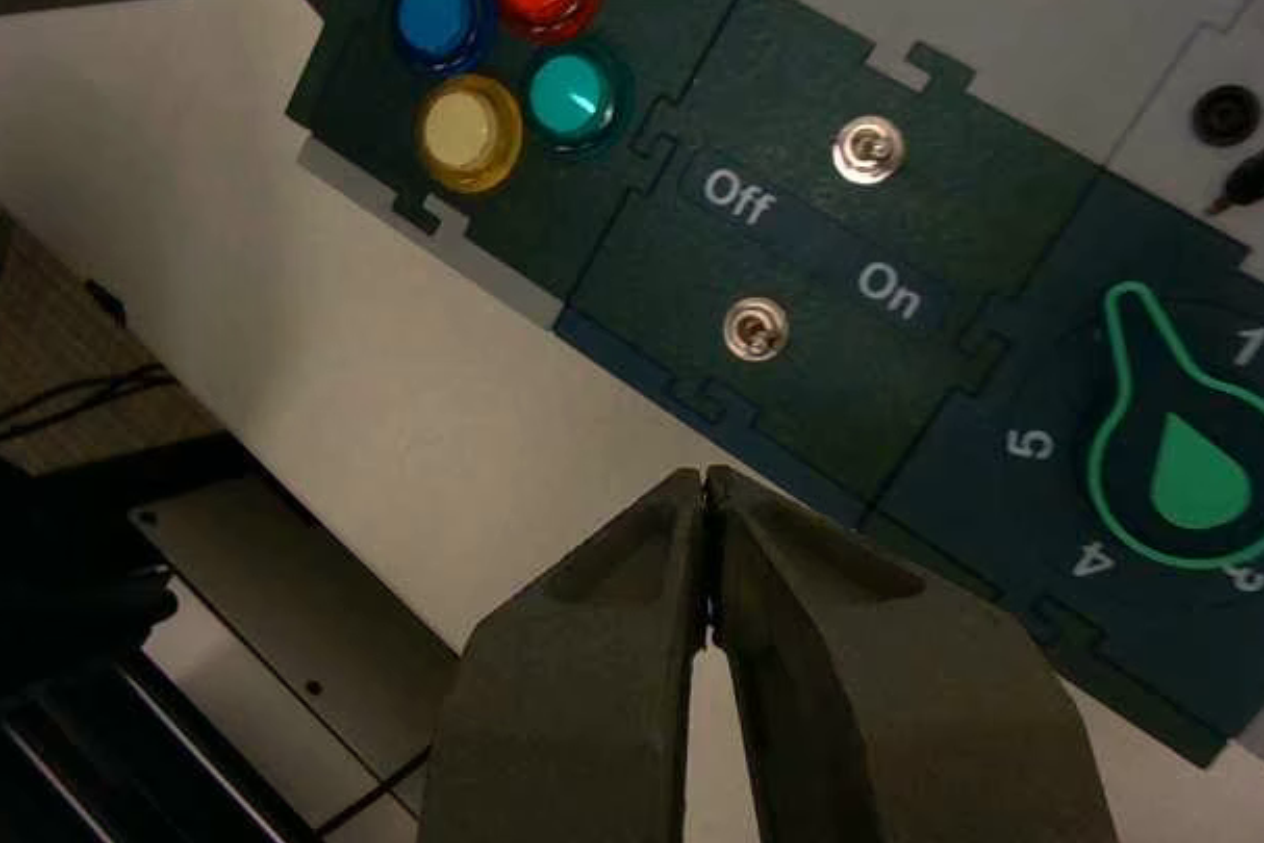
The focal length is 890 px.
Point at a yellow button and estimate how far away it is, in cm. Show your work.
Location: (467, 128)
Edge pixels: (469, 75), (469, 192)
Size in the image = 192 - 75 = 117 px
Physical size ≈ 3.3 cm
Distance = focal length × physical size / size in the image = 890 × 3.3 / 117 = 25.1 cm
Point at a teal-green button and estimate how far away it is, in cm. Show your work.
Location: (571, 94)
Edge pixels: (571, 53), (571, 142)
Size in the image = 142 - 53 = 89 px
Physical size ≈ 2.3 cm
Distance = focal length × physical size / size in the image = 890 × 2.3 / 89 = 23.0 cm
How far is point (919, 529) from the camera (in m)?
0.225
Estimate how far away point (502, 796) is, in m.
0.069
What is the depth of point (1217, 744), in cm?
20.9
